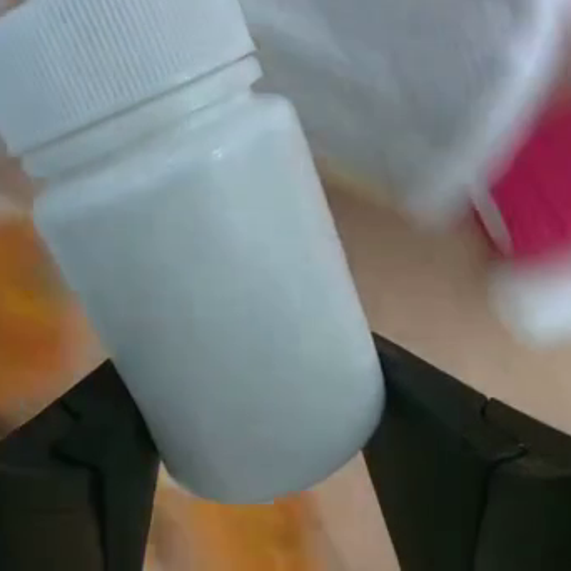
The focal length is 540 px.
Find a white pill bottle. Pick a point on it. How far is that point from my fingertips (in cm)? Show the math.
Where the fingertips would meet: pixel (269, 363), depth ≈ 10.9 cm
White pill bottle: pixel (184, 219), depth ≈ 6.6 cm
Ahead = object depth - fingertip depth = 6.6 - 10.9 = -4.3 cm
Right of the fingertips ≈ -1.4 cm
Down from the fingertips ≈ -2.5 cm
Distance = √(ahead² + right² + down²) = √((-4.3)² + (-1.4)² + (-2.5)²) = 5.2 cm
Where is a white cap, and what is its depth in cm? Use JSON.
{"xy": [117, 34], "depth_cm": 6.2}
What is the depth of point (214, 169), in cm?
6.5
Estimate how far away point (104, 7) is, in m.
0.061
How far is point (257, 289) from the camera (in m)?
0.070
